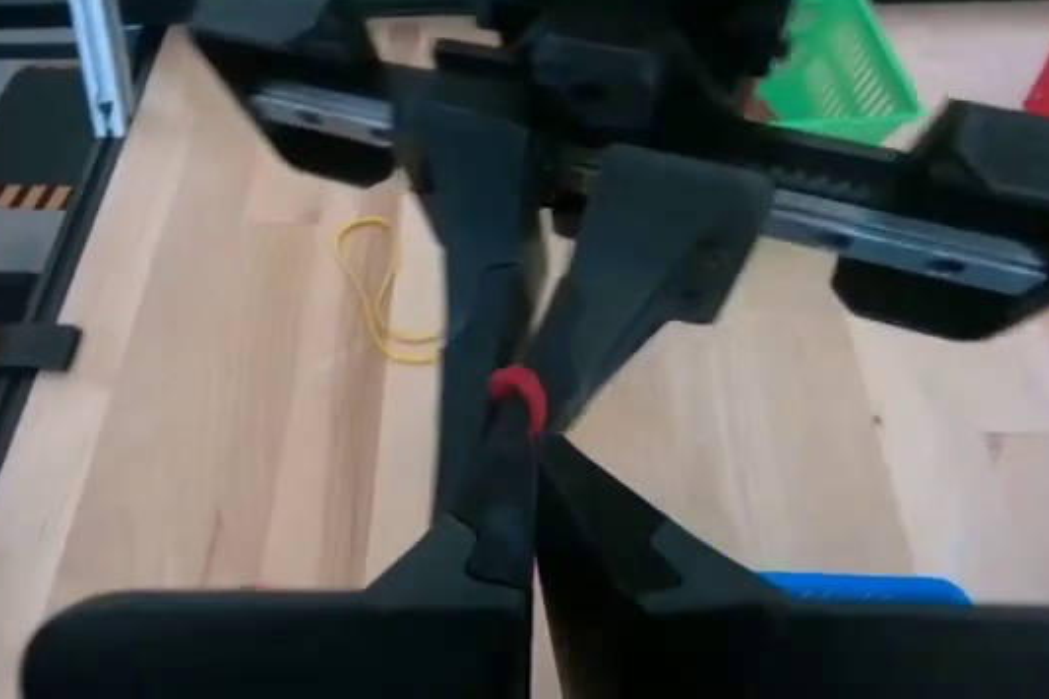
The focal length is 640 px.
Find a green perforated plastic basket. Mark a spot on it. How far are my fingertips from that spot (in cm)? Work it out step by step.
Where the fingertips would meet: at (540, 455), depth ≈ 10.9 cm
Green perforated plastic basket: at (837, 91), depth ≈ 36.3 cm
Ahead = object depth − fingertip depth = 36.3 − 10.9 = 25.4 cm
Right of the fingertips ≈ 19.5 cm
Down from the fingertips ≈ -16.4 cm
Straight-line distance = √(ahead² + right² + down²) = √(25.4² + 19.5² + (-16.4)²) = 36.0 cm
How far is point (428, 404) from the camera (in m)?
0.31
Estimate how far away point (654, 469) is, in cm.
29.1
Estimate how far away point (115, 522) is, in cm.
29.1
